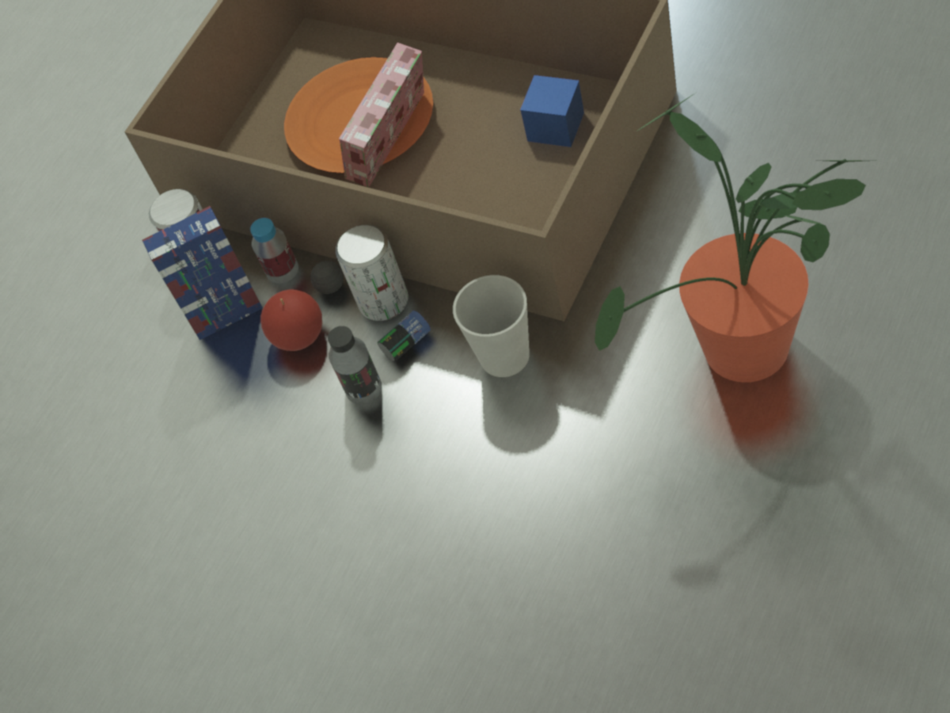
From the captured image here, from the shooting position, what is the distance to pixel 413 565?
1.660 meters

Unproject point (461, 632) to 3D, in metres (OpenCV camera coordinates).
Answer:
(-0.014, 0.304, 1.603)

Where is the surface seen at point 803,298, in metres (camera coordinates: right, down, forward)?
(0.364, -0.064, 1.608)

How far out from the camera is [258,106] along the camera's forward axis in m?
2.108

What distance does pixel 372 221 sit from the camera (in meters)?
1.805

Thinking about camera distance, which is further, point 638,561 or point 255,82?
point 255,82

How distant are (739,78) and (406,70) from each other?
452 mm

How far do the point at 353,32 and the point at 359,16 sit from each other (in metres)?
0.031

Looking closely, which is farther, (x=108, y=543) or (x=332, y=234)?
(x=332, y=234)

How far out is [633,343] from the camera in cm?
177.1

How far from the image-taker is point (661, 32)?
1.857 m

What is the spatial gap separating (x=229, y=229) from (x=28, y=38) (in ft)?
1.891

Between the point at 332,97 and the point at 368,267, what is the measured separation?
16.57 inches

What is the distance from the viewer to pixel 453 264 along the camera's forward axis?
5.930 ft

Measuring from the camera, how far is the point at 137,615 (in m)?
1.689

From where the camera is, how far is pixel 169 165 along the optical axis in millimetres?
1910

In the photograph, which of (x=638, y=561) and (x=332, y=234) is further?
(x=332, y=234)
